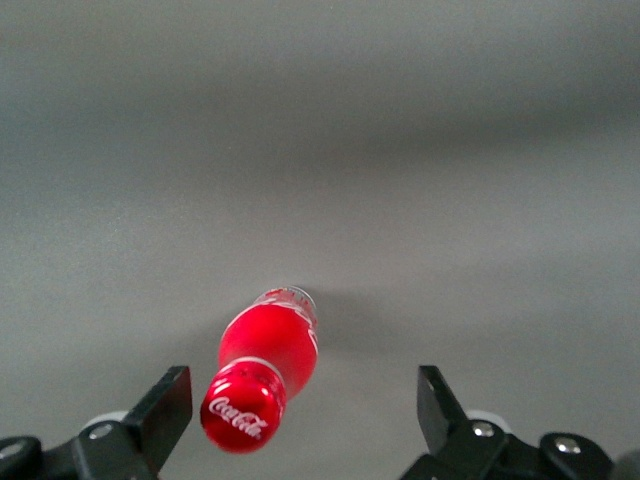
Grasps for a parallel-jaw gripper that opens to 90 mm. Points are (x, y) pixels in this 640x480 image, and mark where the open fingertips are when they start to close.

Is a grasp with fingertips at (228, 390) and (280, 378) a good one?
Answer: No

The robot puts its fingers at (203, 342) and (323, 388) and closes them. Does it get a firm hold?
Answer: Yes

